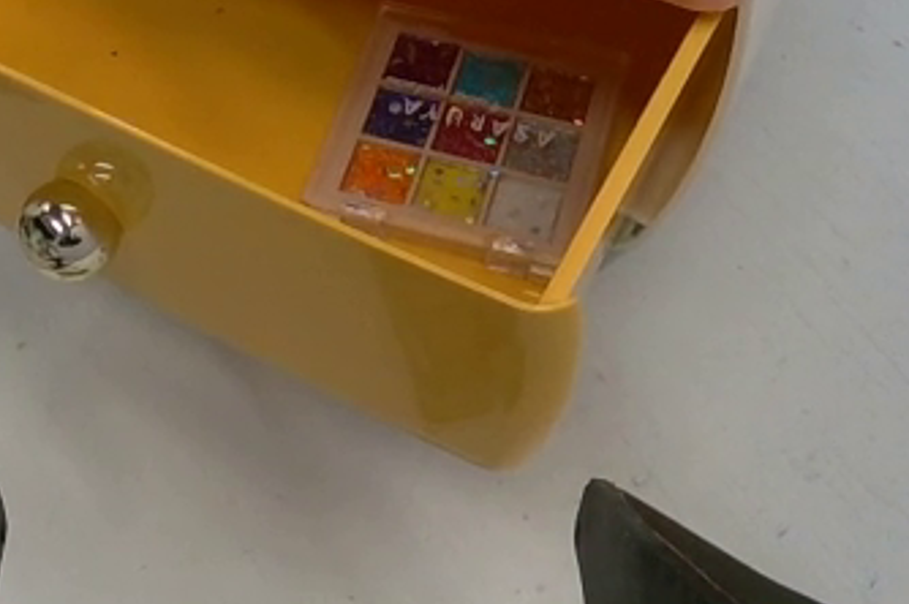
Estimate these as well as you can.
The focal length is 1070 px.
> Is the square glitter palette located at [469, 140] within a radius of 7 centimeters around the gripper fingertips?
no
